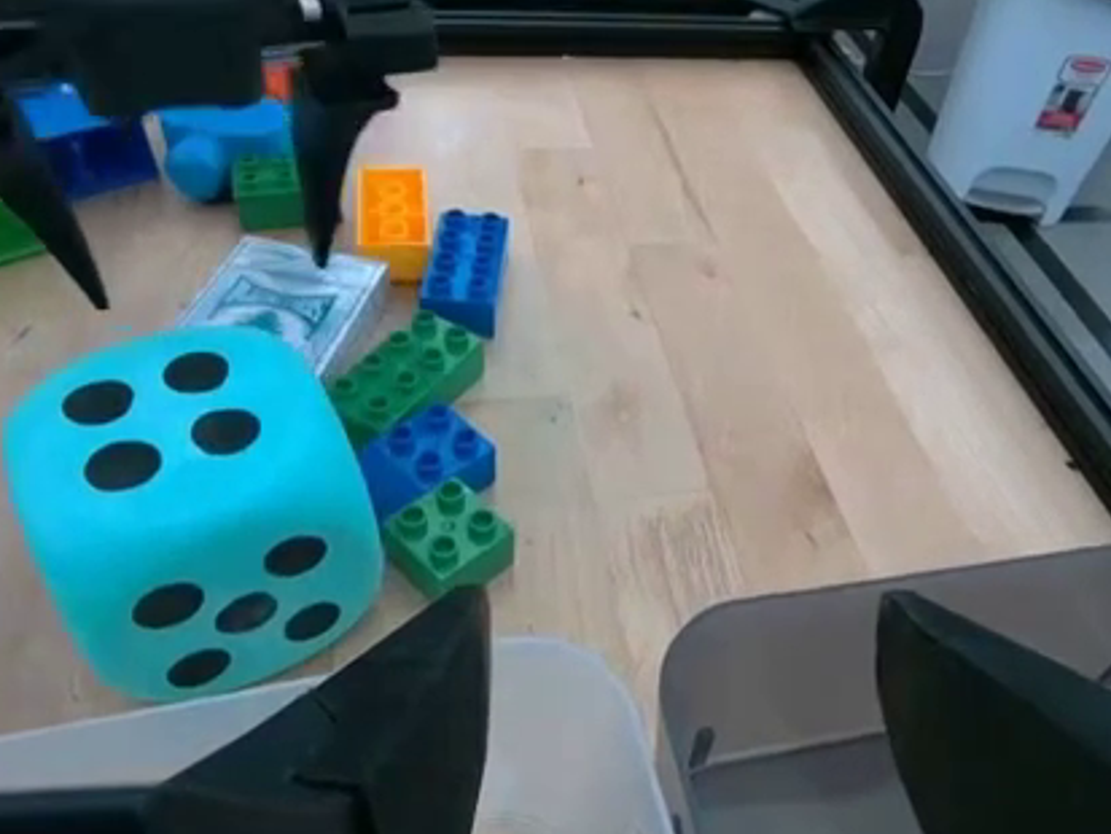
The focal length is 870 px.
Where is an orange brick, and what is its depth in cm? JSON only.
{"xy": [394, 219], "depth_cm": 39.7}
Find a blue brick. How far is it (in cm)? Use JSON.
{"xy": [464, 270], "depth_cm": 37.4}
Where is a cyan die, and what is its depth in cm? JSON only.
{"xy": [184, 472], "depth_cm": 21.4}
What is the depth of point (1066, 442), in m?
0.364
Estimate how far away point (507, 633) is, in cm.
28.6
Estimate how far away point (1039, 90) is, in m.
1.792
